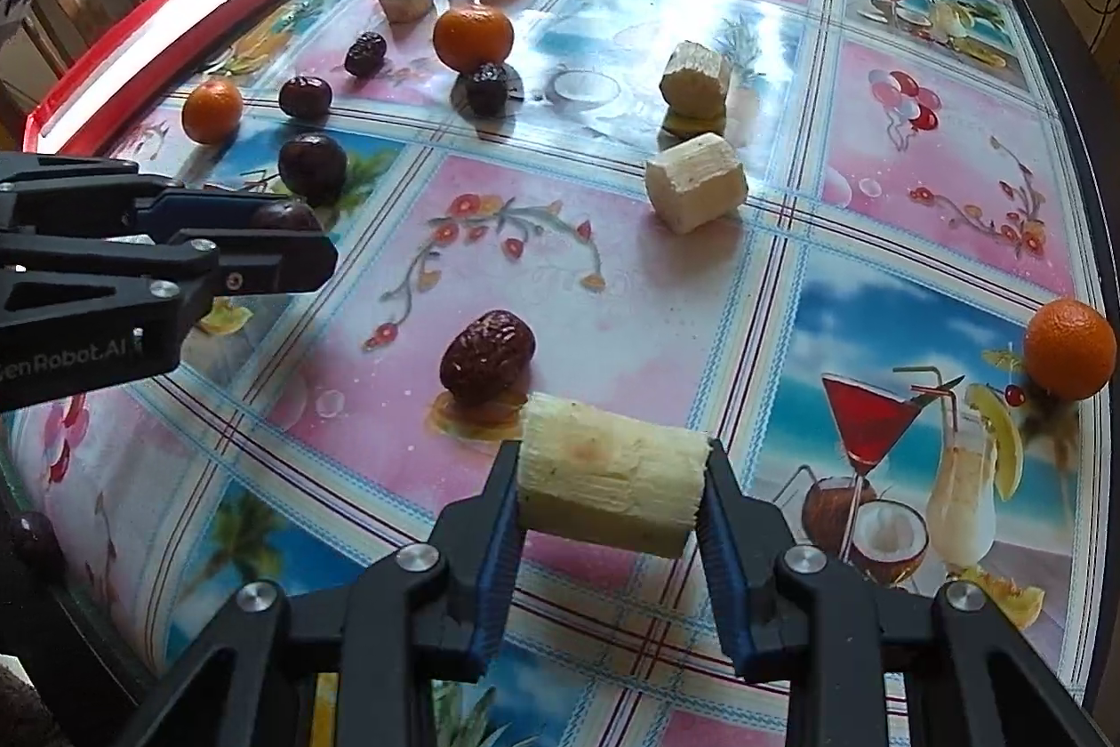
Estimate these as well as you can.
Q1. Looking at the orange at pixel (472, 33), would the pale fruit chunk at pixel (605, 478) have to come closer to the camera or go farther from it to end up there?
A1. farther

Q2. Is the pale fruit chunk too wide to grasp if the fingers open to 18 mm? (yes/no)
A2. Yes

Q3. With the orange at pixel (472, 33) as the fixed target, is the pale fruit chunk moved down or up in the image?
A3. up

